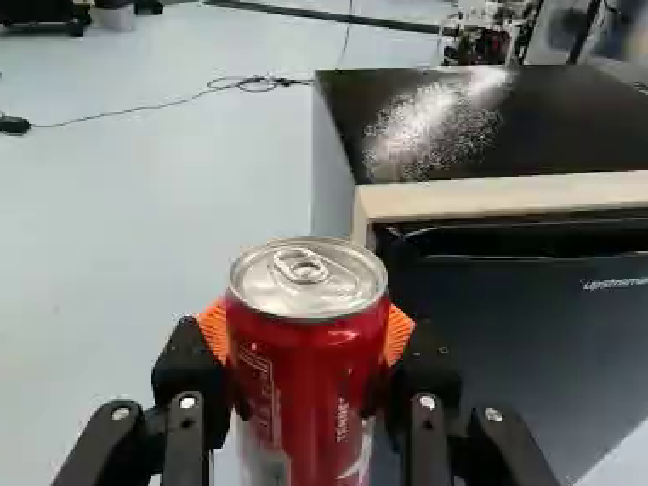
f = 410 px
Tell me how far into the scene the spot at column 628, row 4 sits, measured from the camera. roughly 284.9 cm
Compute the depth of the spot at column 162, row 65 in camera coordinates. roughly 306.3 cm
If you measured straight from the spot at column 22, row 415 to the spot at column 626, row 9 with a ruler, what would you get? roughly 400.4 cm
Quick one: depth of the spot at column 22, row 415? roughly 97.3 cm
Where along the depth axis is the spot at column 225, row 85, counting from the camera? roughly 276.8 cm
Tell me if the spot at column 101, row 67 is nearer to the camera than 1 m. no
